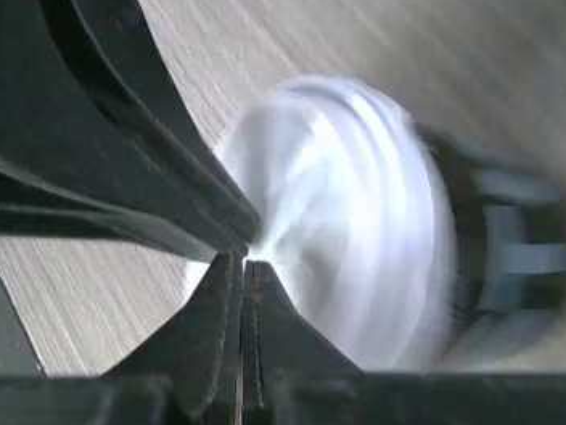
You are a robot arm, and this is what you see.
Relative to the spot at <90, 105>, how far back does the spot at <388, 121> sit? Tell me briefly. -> It's 4.2 centimeters deeper.
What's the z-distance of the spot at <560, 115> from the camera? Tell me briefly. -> About 22.0 centimeters from the camera.
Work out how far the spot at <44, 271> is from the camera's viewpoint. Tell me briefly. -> Estimated at 35.7 centimeters.
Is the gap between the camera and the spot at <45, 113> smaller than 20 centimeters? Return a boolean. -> True
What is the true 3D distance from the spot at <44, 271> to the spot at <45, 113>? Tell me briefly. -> Estimated: 28.4 centimeters.
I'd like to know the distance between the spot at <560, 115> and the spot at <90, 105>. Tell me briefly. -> approx 17.3 centimeters
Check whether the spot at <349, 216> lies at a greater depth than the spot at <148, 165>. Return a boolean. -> True
